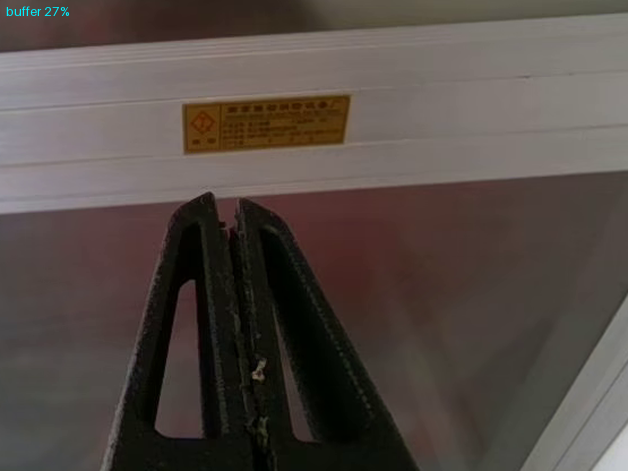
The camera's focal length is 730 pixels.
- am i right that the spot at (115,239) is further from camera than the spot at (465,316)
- No.
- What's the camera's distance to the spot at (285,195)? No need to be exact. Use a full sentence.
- The estimated depth of the spot at (285,195) from the camera is 18 in.
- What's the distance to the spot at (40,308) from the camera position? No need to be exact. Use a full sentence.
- The distance from the camera to the spot at (40,308) comes out to 19 in.
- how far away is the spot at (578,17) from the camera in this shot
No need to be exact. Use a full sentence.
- From the viewpoint of this photo, the spot at (578,17) is 16 in away.
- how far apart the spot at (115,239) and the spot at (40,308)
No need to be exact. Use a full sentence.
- The distance from the spot at (115,239) to the spot at (40,308) is 3 in.
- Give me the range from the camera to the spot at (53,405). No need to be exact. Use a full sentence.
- The range from the camera to the spot at (53,405) is 22 in.
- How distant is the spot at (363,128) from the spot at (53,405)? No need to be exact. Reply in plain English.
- Straight-line distance, the spot at (53,405) to the spot at (363,128): 13 in.
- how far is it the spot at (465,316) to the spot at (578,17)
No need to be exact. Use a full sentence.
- Going straight from the spot at (465,316) to the spot at (578,17) covers 9 in.
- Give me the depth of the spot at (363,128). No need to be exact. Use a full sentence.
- From the viewpoint of this photo, the spot at (363,128) is 17 in away.
